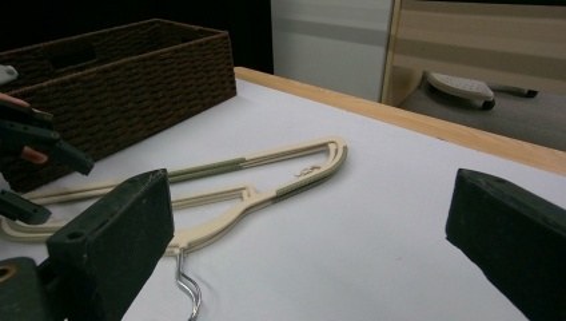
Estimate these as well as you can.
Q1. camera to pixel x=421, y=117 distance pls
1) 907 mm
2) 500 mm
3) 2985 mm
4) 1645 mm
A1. 2

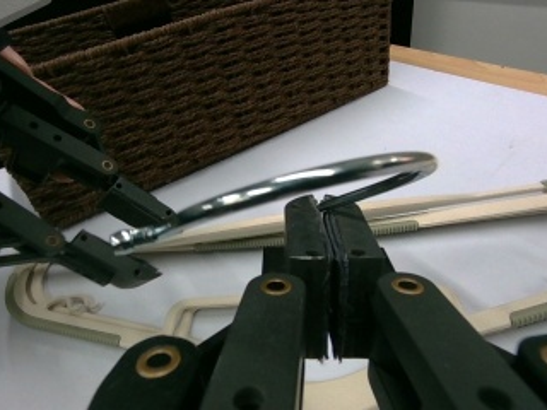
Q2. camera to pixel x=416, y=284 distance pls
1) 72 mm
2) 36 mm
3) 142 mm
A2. 1

